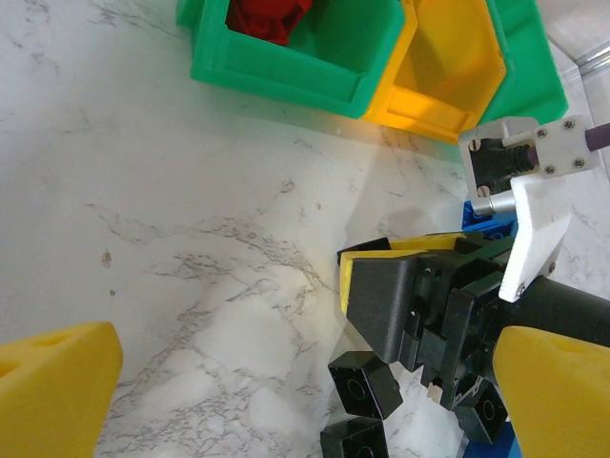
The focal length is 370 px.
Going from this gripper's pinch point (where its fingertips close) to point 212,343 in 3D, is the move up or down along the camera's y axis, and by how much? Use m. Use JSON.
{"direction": "down", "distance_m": 0.030}

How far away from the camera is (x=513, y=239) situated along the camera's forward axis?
0.207 meters

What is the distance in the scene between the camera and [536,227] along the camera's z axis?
0.459ft

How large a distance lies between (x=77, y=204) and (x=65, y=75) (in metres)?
0.068

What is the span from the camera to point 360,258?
0.200 meters

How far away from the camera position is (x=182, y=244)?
198 mm

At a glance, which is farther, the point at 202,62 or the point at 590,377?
the point at 202,62

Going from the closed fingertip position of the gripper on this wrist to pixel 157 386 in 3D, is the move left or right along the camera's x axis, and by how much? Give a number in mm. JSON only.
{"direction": "left", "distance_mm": 69}

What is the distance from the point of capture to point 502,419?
0.876 feet

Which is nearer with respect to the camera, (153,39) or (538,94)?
(153,39)

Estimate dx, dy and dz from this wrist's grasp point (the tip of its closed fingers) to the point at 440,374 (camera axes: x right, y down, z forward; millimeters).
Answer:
(59, 35, 68)

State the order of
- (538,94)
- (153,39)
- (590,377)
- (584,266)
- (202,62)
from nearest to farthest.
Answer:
(590,377), (202,62), (153,39), (538,94), (584,266)

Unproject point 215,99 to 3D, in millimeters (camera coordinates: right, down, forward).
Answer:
(-55, -80, 233)

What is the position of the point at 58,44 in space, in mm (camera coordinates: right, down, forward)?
(-125, -93, 188)

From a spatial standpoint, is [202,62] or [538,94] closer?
[202,62]

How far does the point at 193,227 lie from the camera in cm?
20.3

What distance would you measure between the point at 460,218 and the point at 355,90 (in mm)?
175

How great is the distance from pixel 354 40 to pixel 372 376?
21.5 cm

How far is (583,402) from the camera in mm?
66

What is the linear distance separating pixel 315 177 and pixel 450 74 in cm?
17.4

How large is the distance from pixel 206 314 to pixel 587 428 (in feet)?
0.539

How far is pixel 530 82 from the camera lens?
39.2 cm

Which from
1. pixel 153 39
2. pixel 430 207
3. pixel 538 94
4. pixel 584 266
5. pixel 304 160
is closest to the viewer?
pixel 153 39

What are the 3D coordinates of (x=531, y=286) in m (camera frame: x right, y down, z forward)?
(0.100, 0.026, 0.163)

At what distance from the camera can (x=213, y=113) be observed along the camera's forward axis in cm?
22.9

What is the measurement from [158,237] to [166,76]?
0.097m

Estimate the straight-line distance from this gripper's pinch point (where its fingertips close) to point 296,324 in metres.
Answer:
0.131
